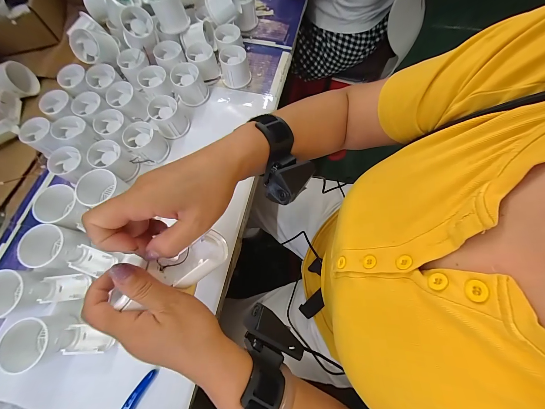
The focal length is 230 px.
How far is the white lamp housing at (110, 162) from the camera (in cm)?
38.7
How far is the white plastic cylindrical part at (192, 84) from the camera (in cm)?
43.4
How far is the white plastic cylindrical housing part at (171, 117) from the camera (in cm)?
41.4
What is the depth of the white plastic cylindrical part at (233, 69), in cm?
44.9
